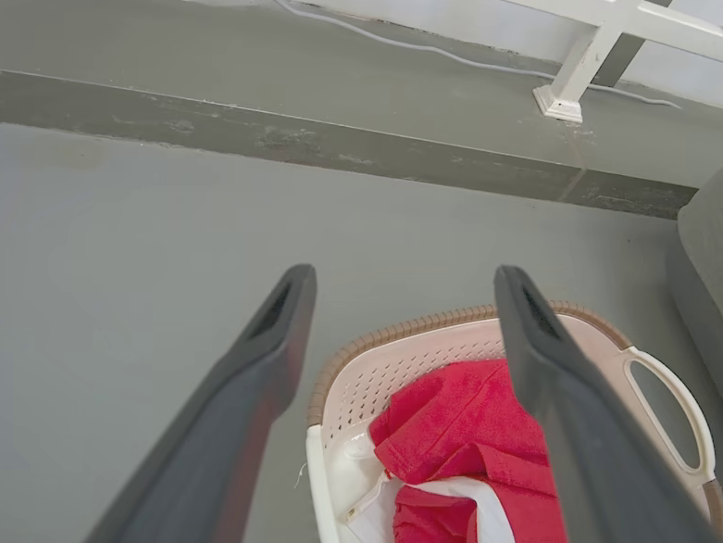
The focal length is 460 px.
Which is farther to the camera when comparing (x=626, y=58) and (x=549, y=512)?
(x=626, y=58)

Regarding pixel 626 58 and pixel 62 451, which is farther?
pixel 626 58

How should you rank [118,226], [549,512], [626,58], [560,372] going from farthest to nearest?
1. [626,58]
2. [118,226]
3. [549,512]
4. [560,372]

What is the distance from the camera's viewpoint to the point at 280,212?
564 mm

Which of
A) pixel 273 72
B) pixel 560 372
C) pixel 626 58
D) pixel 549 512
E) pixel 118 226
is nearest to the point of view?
pixel 560 372

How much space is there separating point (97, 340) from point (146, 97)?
29.1 centimetres

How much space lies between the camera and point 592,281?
606 mm

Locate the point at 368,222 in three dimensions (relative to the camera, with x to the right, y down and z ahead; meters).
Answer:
(0.010, -0.063, 0.584)

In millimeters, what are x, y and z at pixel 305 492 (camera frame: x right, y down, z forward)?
(-47, 187, 393)

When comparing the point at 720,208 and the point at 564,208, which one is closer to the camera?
the point at 720,208

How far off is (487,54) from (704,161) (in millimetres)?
424

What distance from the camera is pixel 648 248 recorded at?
0.672 metres

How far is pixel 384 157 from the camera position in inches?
24.21

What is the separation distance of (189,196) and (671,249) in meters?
0.610

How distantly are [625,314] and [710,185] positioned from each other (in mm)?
188

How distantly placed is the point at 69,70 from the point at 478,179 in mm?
533

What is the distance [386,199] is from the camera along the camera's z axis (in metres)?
0.614

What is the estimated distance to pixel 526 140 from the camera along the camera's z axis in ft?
2.131

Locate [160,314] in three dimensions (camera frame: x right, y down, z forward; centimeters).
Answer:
(-19.7, 4.2, 45.9)

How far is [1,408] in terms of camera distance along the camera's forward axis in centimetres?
38.4

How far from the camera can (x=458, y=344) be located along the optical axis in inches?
15.13

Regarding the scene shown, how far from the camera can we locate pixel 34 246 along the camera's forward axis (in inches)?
18.63
